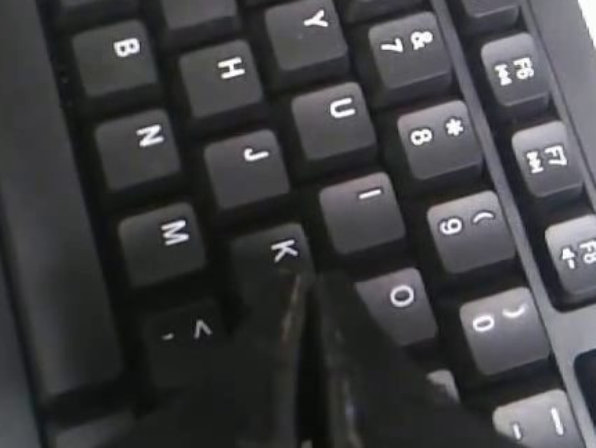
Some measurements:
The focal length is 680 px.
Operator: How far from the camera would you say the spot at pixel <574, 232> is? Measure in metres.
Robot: 0.134
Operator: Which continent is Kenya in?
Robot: Kenya is in Africa.
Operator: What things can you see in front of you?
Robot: A keyboard and your gripper fingers
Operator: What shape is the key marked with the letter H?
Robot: Roughly square with rounded corners
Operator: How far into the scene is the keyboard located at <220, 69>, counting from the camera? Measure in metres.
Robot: 0.136
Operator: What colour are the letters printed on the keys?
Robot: The letters on the keys are white.
